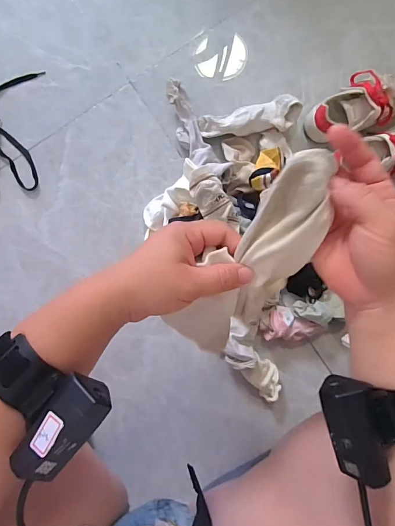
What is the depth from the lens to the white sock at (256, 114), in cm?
67.0
